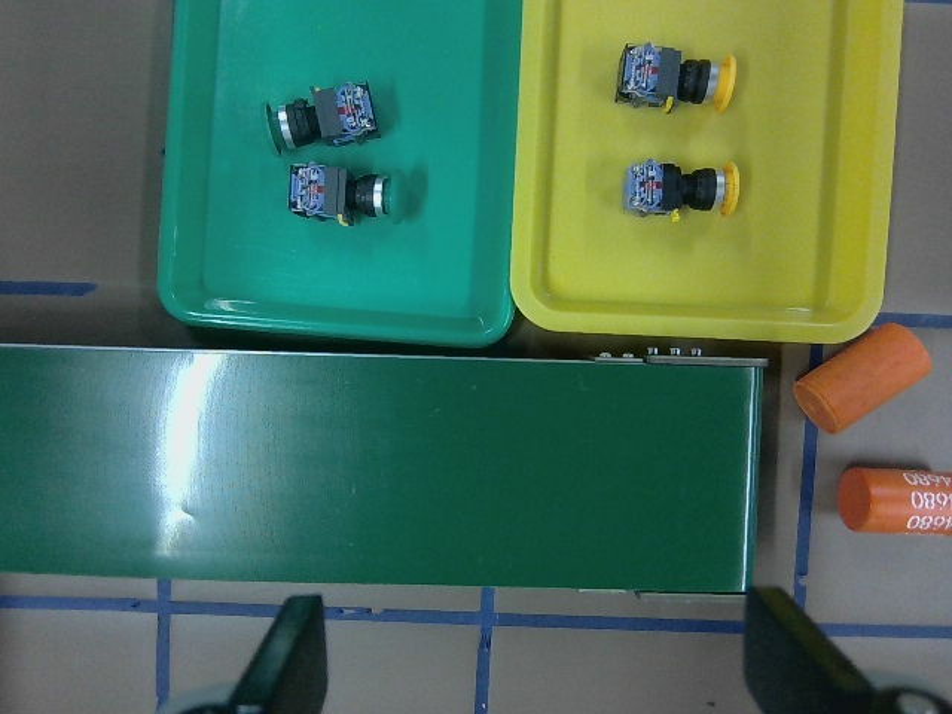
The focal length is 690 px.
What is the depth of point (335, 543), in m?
0.452
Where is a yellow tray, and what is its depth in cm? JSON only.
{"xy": [833, 223], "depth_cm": 51.1}
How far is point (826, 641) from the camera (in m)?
0.121
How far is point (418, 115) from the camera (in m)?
0.508
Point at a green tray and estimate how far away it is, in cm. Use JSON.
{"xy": [446, 255], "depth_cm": 51.3}
